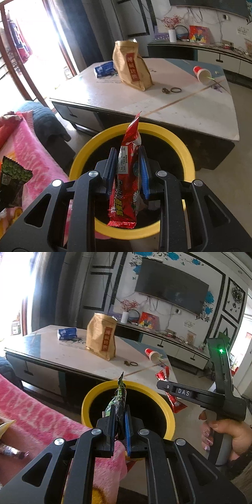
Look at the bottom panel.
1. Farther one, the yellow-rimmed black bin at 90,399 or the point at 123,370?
The point at 123,370 lies farther out.
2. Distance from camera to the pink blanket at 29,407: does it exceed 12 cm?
yes
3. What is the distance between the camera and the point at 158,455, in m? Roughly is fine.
Roughly 0.06 m from the viewpoint.
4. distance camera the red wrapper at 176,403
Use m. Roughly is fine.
Around 0.21 m.
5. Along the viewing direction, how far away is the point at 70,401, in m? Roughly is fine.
About 0.70 m from the camera.
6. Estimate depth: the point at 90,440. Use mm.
The camera is 65 mm from the point at 90,440.
